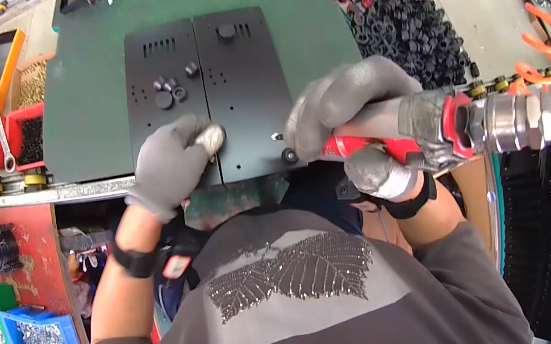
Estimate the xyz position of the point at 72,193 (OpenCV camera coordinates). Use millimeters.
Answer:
(-322, 46, 355)

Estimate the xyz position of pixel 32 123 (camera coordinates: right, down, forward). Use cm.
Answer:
(-50.2, -8.5, 40.0)

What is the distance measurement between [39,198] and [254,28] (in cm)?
48.1

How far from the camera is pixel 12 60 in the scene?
1.283 ft

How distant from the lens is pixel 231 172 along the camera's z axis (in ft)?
1.252

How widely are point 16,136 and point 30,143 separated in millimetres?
37

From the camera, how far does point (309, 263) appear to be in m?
0.274

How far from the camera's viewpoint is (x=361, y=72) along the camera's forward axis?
134 mm

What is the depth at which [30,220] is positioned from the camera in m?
0.341

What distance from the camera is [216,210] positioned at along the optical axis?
42.62 inches

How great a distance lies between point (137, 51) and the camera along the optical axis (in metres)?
0.374

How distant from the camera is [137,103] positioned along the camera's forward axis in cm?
36.8

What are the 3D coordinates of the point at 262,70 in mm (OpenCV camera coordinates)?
(-18, -157, 405)

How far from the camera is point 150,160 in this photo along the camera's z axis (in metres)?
0.264

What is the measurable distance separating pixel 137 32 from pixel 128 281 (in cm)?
39.4
